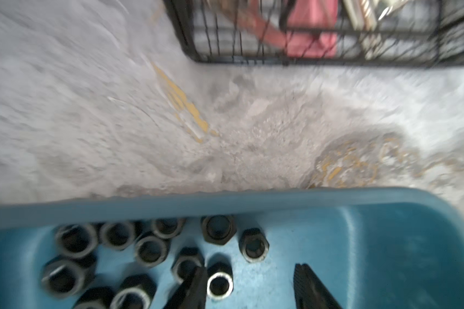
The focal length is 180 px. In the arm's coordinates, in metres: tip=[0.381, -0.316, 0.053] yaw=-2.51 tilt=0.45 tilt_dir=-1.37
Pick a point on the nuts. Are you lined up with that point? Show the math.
Nuts: at (218, 284)
Spot straight below the gripper: (244, 250)
Offset right in the picture ≈ -0.016 m
Offset up in the picture ≈ -0.022 m
Picture right, in the arm's axes = (cos(yaw), sin(yaw)) = (cos(-2.51), sin(-2.51)) = (-0.807, -0.590)
Picture up, in the arm's axes = (-sin(yaw), cos(yaw)) = (0.590, -0.807)
Move = offset right * picture right + offset up * picture up = -0.016 * (-0.807, -0.590) + (-0.022) * (0.590, -0.807) = (0.000, 0.027) m
New position = tip + move = (0.381, -0.316) + (0.000, 0.027) = (0.381, -0.289) m
Distance to move = sqrt(0.000^2 + 0.027^2) = 0.027 m
Lined up (within 0.02 m)? 0.027 >= 0.02, so no
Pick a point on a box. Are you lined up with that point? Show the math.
Box: at (390, 255)
Spot straight below the gripper: (244, 250)
Offset right in the picture ≈ 0.084 m
Offset up in the picture ≈ 0.000 m
Picture right, in the arm's axes = (cos(yaw), sin(yaw)) = (cos(-2.51), sin(-2.51)) = (-0.807, -0.590)
Picture up, in the arm's axes = (-sin(yaw), cos(yaw)) = (0.590, -0.807)
Move = offset right * picture right + offset up * picture up = 0.084 * (-0.807, -0.590) + 0.000 * (0.590, -0.807) = (-0.068, -0.050) m
New position = tip + move = (0.381, -0.316) + (-0.068, -0.050) = (0.313, -0.366) m
Distance to move = sqrt((-0.068)^2 + (-0.050)^2) = 0.084 m
Lined up (within 0.02 m)? 0.084 >= 0.02, so no
